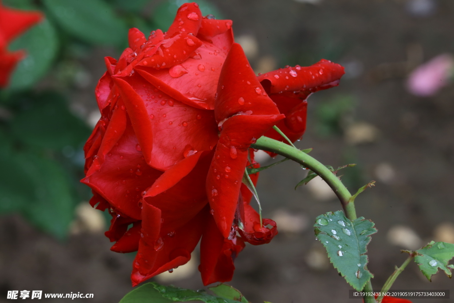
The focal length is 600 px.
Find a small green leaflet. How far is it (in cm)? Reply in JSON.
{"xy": [346, 245], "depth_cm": 22.4}
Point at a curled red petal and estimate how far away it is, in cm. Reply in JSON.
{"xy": [232, 164], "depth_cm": 21.3}
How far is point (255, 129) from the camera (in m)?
0.21
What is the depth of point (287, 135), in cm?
26.7
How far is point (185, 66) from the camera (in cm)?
23.9
